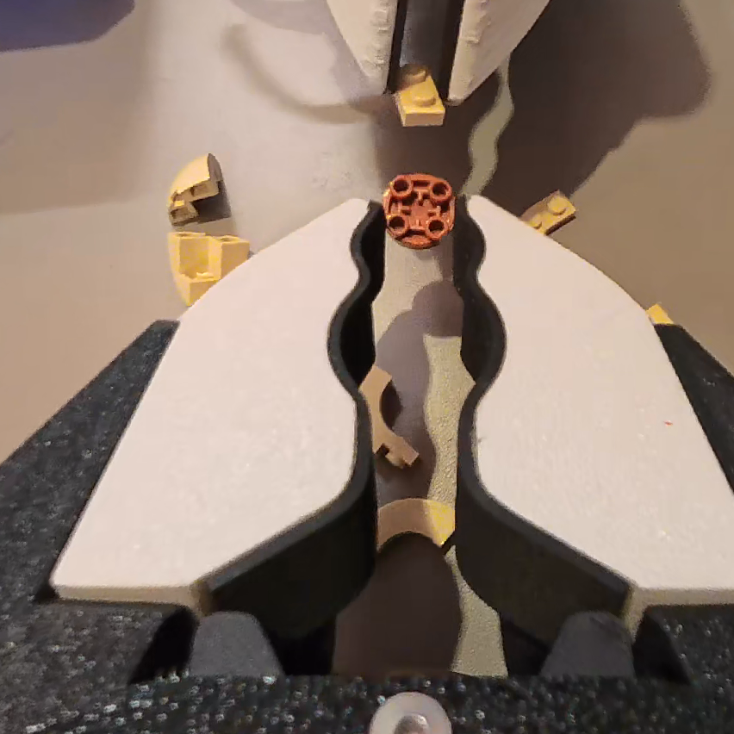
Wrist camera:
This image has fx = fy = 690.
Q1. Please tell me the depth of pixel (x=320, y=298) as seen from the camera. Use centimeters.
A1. 10 centimeters.

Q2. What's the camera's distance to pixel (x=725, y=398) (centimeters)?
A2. 8 centimeters.

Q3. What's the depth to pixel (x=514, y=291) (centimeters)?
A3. 10 centimeters.

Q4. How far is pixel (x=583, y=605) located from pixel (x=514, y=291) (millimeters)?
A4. 45 millimeters.

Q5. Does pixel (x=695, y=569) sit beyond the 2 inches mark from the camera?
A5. Yes.

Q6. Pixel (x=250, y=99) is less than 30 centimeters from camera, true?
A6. Yes.

